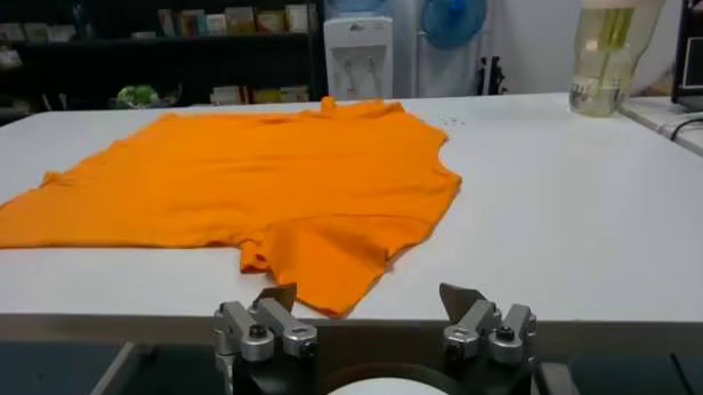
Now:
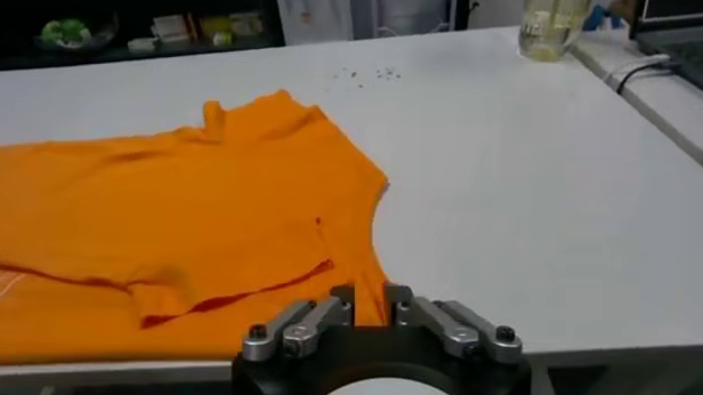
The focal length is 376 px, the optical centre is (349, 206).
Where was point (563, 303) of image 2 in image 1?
[664, 290]
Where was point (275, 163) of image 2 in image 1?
[363, 179]
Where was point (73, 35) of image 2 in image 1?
[143, 98]
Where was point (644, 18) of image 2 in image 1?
[684, 86]
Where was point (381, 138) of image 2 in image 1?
[457, 166]
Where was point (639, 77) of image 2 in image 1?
[690, 128]
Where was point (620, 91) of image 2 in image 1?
[673, 139]
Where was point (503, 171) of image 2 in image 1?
[578, 193]
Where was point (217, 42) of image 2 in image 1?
hidden
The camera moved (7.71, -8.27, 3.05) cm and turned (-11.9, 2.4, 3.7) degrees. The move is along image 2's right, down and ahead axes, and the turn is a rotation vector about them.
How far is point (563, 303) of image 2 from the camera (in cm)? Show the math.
Same point in image 1: (664, 290)
Lens distortion: small
Without the rotation = (664, 290) rotated by (11.9, -2.4, -3.7) degrees = (635, 190)
Shift in y = 190 - 303 = -113 px
Pixels from centre = 190 - 206 = -16 px
Depth = (focal length * move down - pixels from centre * move ahead) / shift = (376 * (-8.27) - (-16) * 3.05) / (-113) = (-3109.52 - (-48.8)) / (-113) = -3060.72 / (-113) = 27.1 cm
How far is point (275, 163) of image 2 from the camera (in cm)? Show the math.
Same point in image 1: (363, 179)
Lens distortion: small
Without the rotation = (363, 179) rotated by (11.9, -2.4, -3.7) degrees = (343, 98)
Shift in x = 343 - 275 = 68 px
Pixels from centre = 343 - 349 = -6 px
Depth = (focal length * move right - pixels from centre * move ahead) / shift = (376 * 7.71 - (-6) * 3.05) / 68 = (2898.96 - (-18.3)) / 68 = 2917.26 / 68 = 42.9 cm
